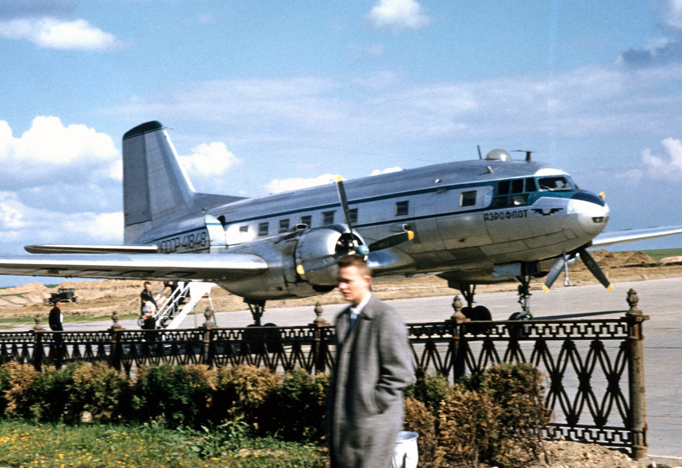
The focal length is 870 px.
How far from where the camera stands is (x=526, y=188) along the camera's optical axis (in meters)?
22.8

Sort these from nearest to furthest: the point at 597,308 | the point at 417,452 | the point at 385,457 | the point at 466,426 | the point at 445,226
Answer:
the point at 385,457 < the point at 417,452 < the point at 466,426 < the point at 445,226 < the point at 597,308

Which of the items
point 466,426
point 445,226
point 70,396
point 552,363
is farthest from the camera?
point 445,226

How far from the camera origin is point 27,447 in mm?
10658

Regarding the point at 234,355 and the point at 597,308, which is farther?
the point at 597,308

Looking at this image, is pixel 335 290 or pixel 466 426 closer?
pixel 466 426

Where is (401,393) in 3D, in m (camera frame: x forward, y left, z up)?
(5.40, -0.37, -0.98)

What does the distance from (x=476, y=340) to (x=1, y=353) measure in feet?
32.5

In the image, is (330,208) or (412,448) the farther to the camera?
(330,208)

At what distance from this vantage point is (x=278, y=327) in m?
13.0

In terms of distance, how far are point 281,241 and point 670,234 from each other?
55.6ft

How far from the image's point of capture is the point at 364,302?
556 cm

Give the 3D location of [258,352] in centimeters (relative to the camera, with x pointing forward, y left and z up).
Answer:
(1336, 128, -183)

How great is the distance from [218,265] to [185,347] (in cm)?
1086

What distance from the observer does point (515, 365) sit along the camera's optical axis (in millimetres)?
9427

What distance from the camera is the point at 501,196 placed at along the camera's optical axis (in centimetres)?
2292

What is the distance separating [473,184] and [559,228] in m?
2.49

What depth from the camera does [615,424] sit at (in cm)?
1225

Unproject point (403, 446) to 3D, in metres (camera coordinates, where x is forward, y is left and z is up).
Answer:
(5.79, -0.41, -1.41)

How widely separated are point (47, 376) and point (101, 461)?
460cm

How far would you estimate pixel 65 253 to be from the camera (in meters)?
29.0

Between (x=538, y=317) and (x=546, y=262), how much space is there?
309 inches

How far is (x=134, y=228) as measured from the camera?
128ft
